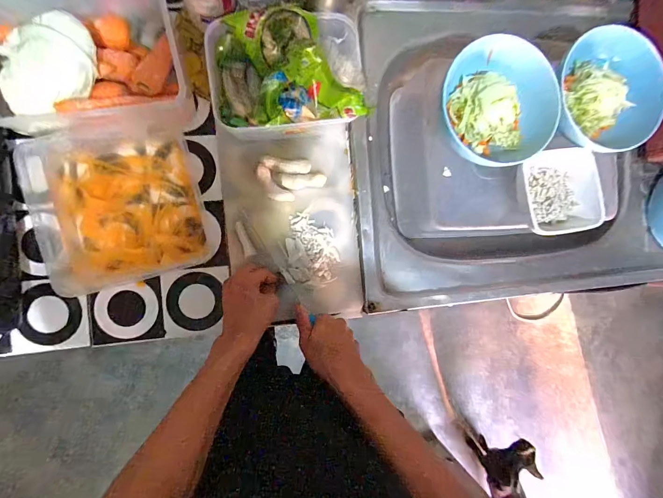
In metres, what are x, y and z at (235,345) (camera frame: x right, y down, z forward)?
(-0.115, 0.117, 0.399)

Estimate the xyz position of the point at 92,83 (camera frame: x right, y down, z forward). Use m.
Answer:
(-0.287, -0.199, 0.397)

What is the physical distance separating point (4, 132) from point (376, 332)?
1209mm

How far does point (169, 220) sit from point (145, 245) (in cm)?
5.1

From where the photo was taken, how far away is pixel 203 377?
1.220ft

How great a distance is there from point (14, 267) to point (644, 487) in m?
2.454

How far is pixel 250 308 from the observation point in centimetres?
43.1

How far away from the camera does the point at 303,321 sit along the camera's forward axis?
470 mm

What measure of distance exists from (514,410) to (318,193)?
4.975ft

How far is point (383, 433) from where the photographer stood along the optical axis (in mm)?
368

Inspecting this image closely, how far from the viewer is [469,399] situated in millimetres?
1440

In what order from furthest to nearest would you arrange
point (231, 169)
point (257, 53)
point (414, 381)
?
point (414, 381) → point (231, 169) → point (257, 53)

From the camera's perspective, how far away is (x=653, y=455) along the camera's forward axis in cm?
152.0

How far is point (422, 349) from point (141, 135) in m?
1.276

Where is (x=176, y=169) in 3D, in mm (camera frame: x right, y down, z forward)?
(-224, -115, 476)

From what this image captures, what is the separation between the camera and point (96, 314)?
1.560ft

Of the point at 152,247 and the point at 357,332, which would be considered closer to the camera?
the point at 152,247

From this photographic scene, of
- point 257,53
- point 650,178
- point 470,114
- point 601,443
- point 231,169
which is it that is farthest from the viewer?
point 601,443

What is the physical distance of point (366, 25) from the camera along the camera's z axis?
512mm

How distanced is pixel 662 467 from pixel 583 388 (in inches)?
20.91

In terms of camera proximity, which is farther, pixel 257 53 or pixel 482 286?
pixel 482 286

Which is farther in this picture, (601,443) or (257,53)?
(601,443)

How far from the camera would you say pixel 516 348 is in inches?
56.54
